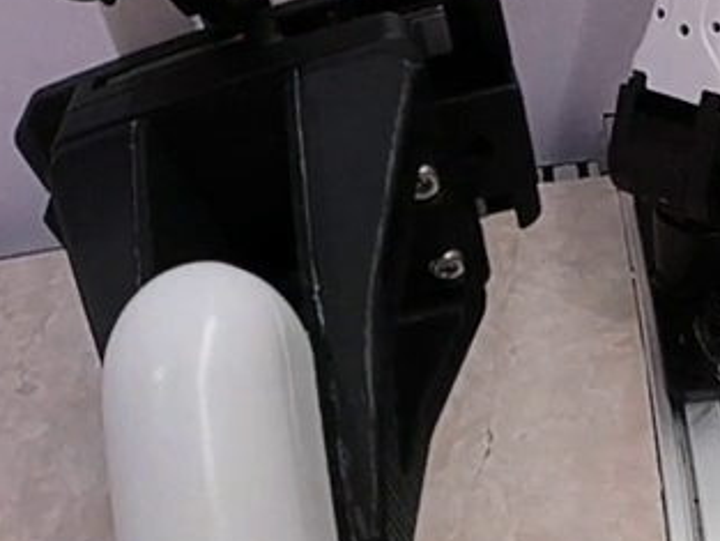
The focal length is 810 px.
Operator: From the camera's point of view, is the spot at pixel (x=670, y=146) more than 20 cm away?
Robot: Yes
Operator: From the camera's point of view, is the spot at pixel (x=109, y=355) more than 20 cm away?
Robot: No
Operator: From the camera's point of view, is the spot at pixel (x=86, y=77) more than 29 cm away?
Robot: No
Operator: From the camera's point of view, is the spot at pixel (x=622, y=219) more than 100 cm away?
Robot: No
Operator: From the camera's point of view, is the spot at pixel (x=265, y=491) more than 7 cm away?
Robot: Yes
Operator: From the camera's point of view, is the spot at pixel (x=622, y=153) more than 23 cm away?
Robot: Yes
